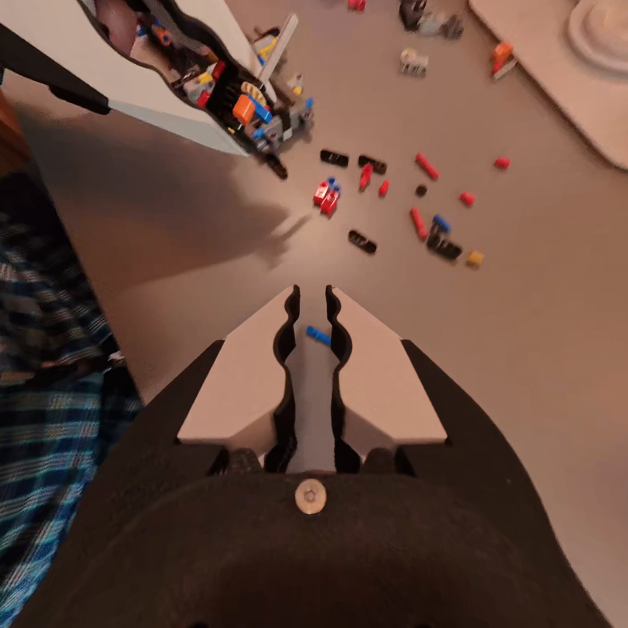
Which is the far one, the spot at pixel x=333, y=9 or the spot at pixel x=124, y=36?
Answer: the spot at pixel x=333, y=9
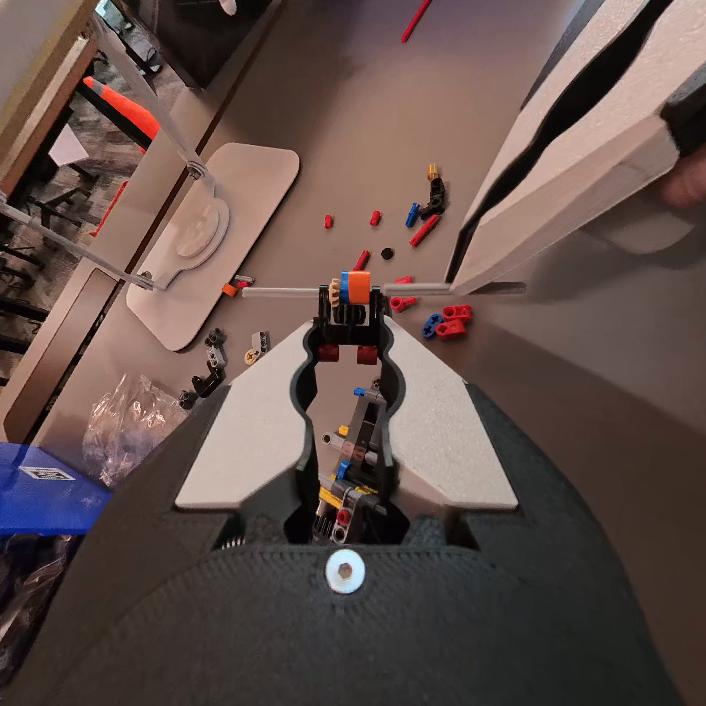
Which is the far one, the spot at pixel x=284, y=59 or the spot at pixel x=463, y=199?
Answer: the spot at pixel x=284, y=59
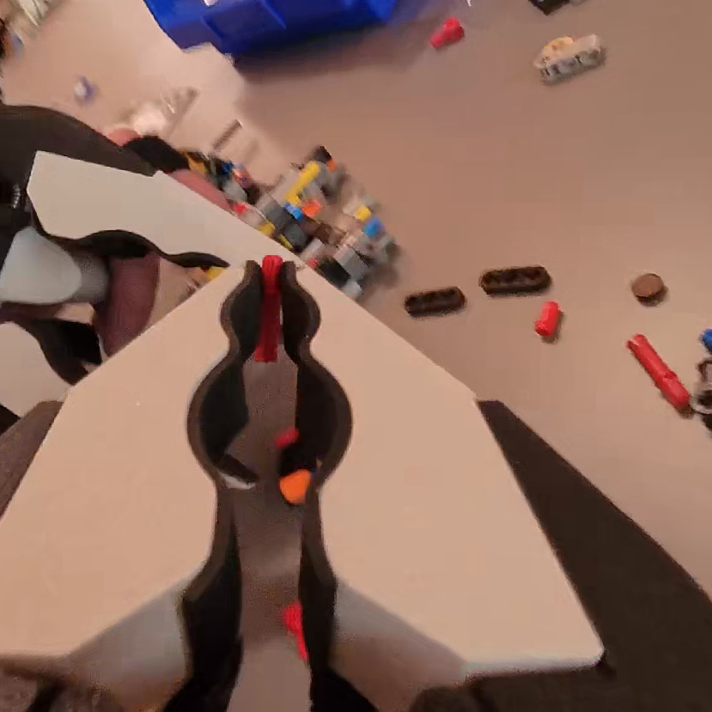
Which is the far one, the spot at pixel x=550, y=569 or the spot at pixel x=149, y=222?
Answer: the spot at pixel x=149, y=222
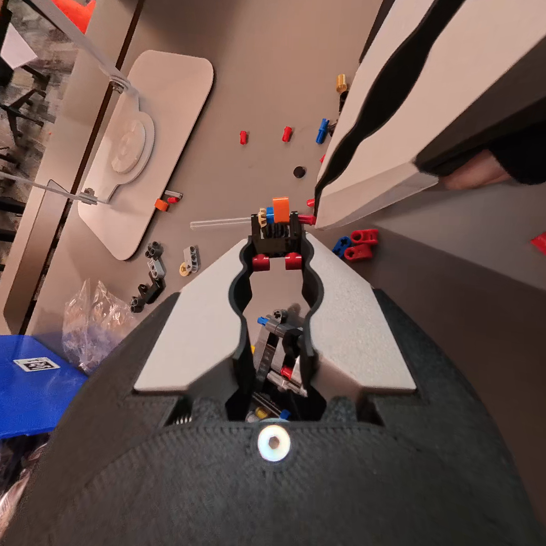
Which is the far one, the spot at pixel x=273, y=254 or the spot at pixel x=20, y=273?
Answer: the spot at pixel x=20, y=273
